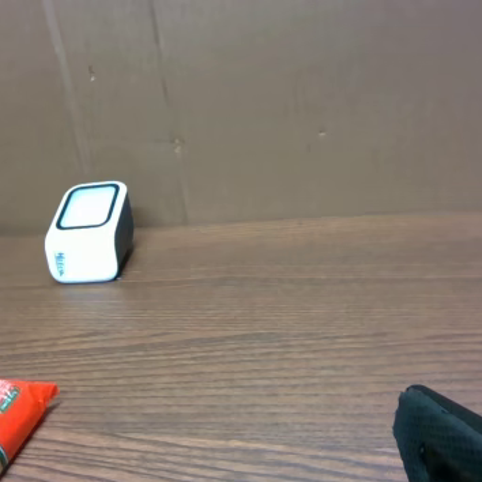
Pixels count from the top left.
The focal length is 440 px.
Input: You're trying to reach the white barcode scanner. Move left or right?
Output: Left.
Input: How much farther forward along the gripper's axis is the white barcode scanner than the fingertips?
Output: Approx. 40.0 cm.
